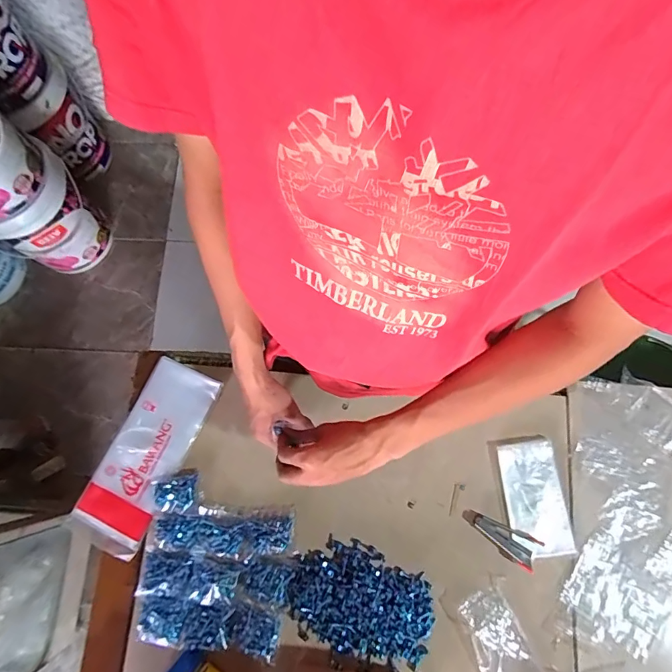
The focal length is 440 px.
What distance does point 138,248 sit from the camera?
1.57 meters

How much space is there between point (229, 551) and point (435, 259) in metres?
0.52

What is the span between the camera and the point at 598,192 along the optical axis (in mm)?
199

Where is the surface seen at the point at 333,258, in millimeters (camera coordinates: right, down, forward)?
(-2, -57, 325)

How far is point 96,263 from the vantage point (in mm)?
1539

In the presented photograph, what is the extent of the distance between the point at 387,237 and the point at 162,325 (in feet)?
4.61

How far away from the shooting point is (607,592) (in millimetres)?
591

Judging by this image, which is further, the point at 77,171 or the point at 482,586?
the point at 77,171

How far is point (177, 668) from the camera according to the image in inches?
21.26

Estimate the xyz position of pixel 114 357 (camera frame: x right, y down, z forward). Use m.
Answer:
(-0.762, 0.075, 1.503)

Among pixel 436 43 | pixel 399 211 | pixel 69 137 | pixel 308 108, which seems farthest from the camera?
pixel 69 137

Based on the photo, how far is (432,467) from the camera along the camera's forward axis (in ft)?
2.11

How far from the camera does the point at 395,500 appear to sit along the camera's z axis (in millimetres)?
632

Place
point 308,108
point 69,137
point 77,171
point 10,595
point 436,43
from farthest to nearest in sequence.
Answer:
point 77,171, point 69,137, point 10,595, point 308,108, point 436,43

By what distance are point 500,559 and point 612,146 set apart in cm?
58.4

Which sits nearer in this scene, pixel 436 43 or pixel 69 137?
pixel 436 43

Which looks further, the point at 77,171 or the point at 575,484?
the point at 77,171

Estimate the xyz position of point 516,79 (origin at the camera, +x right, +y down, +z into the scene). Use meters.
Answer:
(0.072, -0.102, 0.174)

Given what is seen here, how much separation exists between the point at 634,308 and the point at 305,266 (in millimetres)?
232

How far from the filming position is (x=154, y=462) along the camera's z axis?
0.65 meters

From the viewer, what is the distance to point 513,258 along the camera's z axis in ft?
0.82

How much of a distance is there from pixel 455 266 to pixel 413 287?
0.04m

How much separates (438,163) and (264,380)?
1.275 feet
